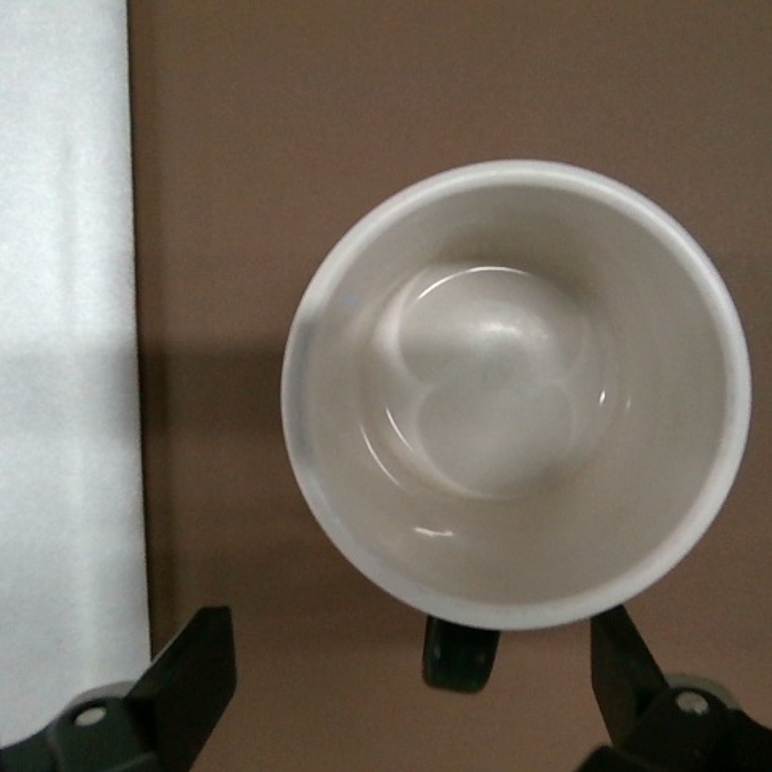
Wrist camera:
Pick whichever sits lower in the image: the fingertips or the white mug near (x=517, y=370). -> the fingertips
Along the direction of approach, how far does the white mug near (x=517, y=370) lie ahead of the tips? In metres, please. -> 0.050 m
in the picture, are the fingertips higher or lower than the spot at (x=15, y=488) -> lower
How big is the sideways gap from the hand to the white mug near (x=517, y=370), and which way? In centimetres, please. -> 3.2 cm right
